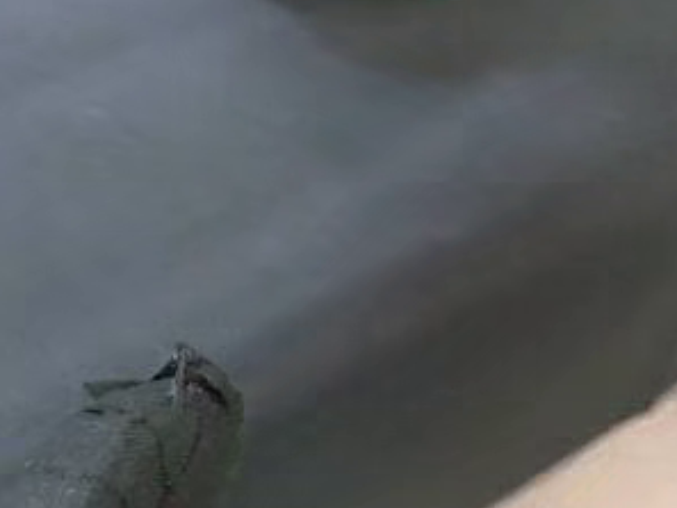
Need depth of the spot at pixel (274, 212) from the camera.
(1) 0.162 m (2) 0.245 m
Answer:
1
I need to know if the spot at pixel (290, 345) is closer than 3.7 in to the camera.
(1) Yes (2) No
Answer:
2
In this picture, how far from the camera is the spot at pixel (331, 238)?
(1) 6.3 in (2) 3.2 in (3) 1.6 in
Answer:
1
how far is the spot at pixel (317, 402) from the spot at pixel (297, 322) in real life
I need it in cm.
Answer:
1.5 cm.
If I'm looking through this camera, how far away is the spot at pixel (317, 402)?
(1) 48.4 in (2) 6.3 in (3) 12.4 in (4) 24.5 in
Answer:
2
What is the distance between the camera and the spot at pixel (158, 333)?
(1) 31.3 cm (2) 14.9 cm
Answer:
2
